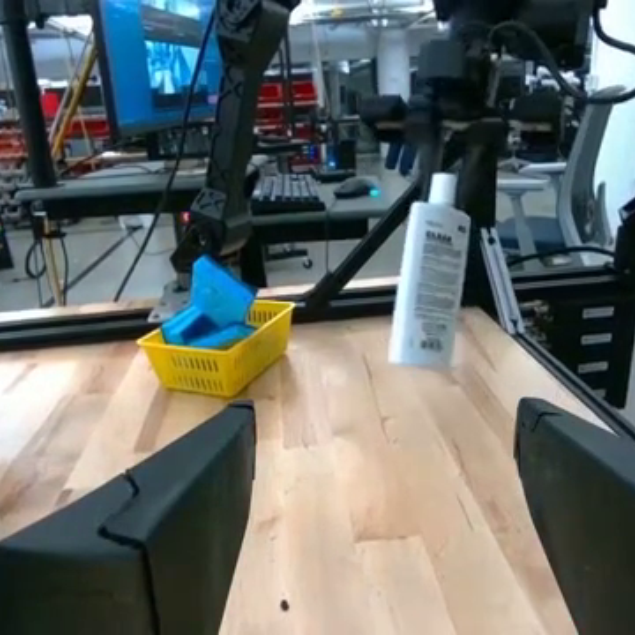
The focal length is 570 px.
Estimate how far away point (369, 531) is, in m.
0.387
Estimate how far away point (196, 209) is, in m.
0.682
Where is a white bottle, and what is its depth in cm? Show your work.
Position in the image: (433, 274)
Edge pixels: (417, 366), (448, 173)
Apparent size = √((448 − 417)² + (366 − 173)²) = 195 px
Physical size ≈ 17.9 cm
Depth = focal length × physical size ÷ apparent size = 570 × 17.9 ÷ 195 = 52.3 cm
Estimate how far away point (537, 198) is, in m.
2.750
